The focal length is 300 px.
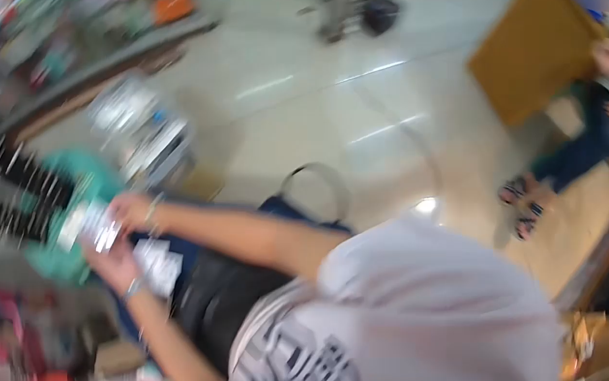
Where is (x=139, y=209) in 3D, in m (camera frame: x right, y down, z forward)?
(-0.288, 0.040, 0.466)

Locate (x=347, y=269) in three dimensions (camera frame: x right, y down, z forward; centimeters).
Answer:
(3.4, 6.2, 22.5)

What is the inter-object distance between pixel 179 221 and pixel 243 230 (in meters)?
0.110

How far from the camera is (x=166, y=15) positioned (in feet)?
3.501

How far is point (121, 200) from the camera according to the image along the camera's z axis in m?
0.472

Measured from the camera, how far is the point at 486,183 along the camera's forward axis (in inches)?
41.52

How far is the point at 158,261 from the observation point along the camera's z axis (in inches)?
17.87

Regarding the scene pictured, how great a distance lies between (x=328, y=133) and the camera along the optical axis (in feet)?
3.934

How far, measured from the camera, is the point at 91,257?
0.432 meters

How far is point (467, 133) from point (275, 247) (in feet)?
3.504

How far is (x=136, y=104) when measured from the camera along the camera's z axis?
669 millimetres

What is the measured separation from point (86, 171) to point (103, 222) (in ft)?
0.669

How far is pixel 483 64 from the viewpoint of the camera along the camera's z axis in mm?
926

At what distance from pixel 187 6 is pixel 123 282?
1.281m

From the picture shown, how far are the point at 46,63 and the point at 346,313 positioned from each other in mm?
1568

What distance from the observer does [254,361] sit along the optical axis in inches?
11.42

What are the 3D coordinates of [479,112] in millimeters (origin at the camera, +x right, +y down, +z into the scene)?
(737, -304, 1054)

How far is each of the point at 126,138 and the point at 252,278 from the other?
0.554m
